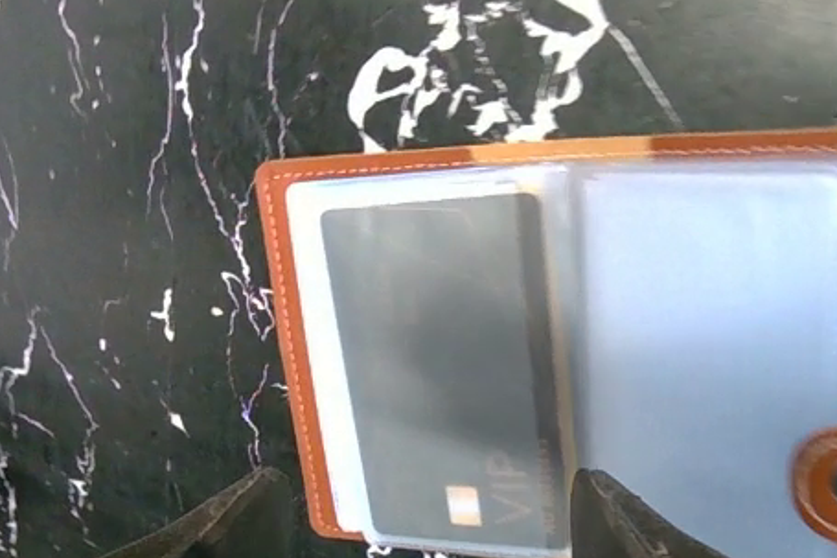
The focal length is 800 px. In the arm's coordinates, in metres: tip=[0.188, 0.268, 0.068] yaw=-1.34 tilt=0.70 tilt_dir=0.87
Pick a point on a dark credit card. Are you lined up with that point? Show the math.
Dark credit card: pixel (438, 365)
Spot straight below the gripper: (513, 411)
Gap right in the image ≈ -0.019 m
Gap up in the image ≈ 0.010 m
Image right, in the arm's axes = (cos(yaw), sin(yaw)) = (cos(-1.34), sin(-1.34)) = (0.229, -0.973)
Image up, in the arm's axes = (-sin(yaw), cos(yaw)) = (0.973, 0.229)
Move = gap right * image right + gap up * image up = -0.019 * (0.229, -0.973) + 0.010 * (0.973, 0.229) = (0.005, 0.021) m
Target = tip + move = (0.188, 0.268) + (0.005, 0.021) = (0.193, 0.289) m
Distance to move = sqrt(0.005^2 + 0.021^2) = 0.022 m
Lined up (within 0.02 m)? 0.022 >= 0.02, so no
